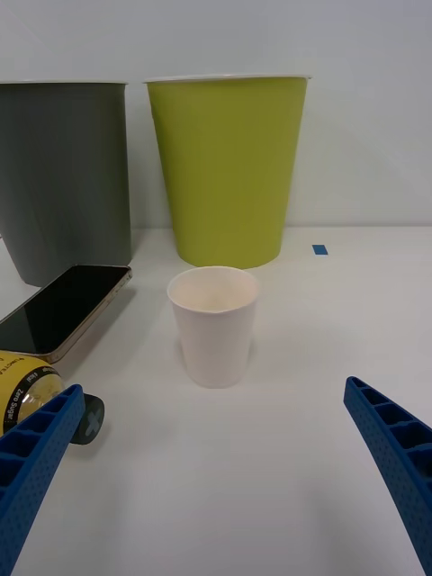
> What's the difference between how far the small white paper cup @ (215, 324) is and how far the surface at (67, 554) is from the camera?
6cm
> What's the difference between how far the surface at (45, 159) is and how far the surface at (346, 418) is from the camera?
10cm
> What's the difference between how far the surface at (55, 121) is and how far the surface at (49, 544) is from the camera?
15cm
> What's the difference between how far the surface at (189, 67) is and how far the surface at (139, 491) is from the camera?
29cm
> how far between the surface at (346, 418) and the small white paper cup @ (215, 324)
12cm
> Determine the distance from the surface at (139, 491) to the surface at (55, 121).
34cm
